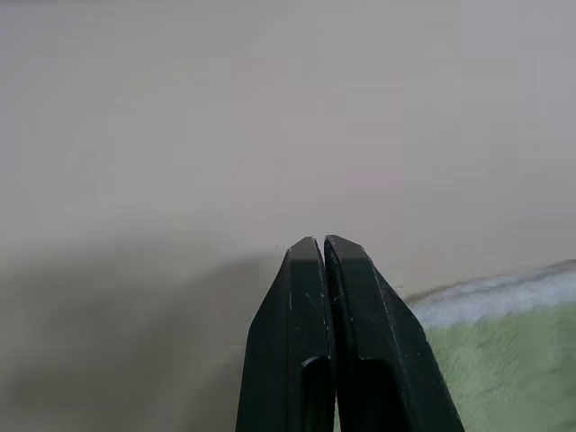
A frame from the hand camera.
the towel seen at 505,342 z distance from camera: 4.0 in.
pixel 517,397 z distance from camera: 3.8 in.
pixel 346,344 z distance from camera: 2.4 in.
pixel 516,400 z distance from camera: 3.7 in.
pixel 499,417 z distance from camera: 3.7 in.
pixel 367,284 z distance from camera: 2.8 in.
